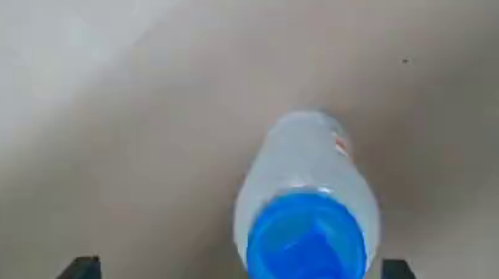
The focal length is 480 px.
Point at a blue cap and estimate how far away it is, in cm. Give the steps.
Pixel: (307, 261)
Endpoints: (247, 261), (365, 261)
Size in the image = 365 - 247 = 118 px
Physical size: about 5.8 cm
Distance = focal length * physical size / size in the image = 480 * 5.8 / 118 = 23.6 cm
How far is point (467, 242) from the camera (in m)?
0.483
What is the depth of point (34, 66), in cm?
49.1
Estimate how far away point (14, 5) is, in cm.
48.3
